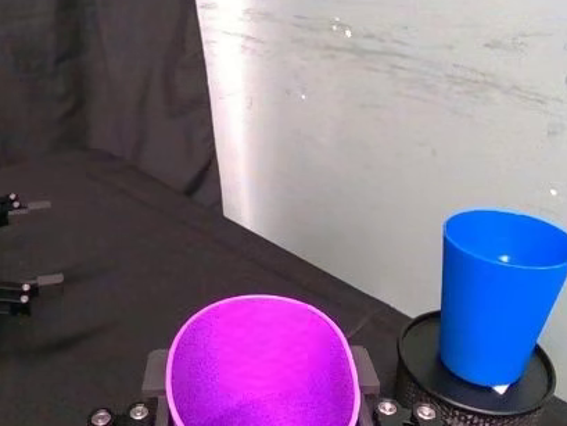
Tell me how far into the scene the purple cup near (264, 394) sits, measured from the camera.
Answer: 17.8 centimetres
Compute the real length of the blue cup near (498, 339).
Answer: 9.6 centimetres
